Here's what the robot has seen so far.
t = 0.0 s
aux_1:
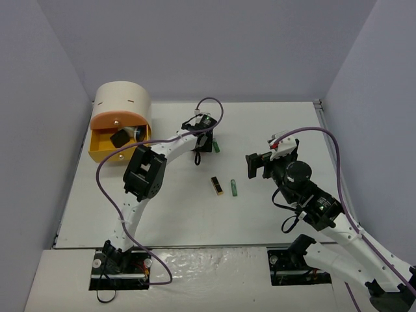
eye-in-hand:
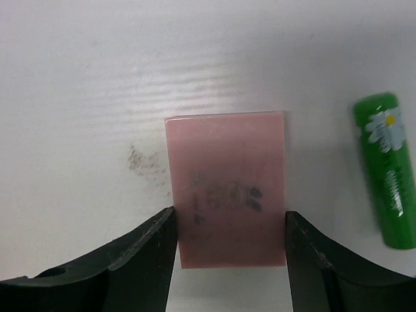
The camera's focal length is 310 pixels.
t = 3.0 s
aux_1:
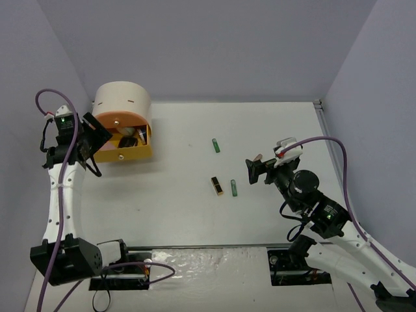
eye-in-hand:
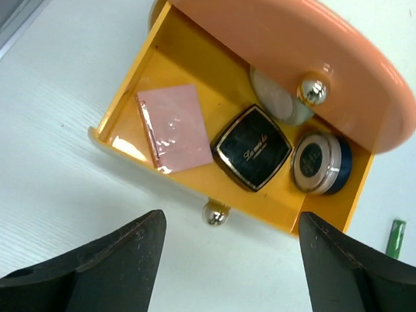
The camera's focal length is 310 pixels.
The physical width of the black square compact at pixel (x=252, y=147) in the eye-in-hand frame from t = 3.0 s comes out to 2.6 in.
